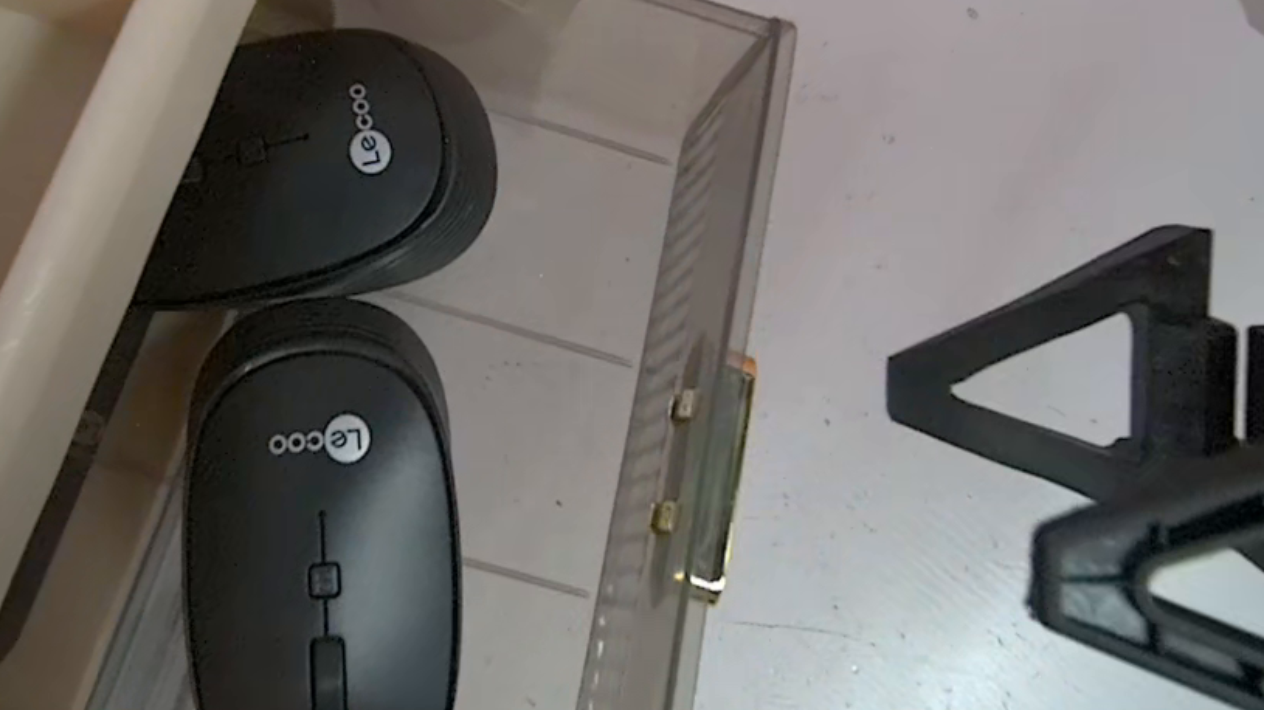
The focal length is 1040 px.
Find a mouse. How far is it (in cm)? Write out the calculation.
Location: (324, 537)
Opposite edges: (183, 549), (459, 549)
Span in pixels = 459 − 183 = 276 px
Real span ≈ 5.9 cm
Depth = focal length × real span / span in pixels = 1040 × 5.9 / 276 = 22.2 cm
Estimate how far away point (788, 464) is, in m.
0.420
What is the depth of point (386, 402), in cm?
22.8
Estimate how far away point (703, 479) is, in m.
0.210
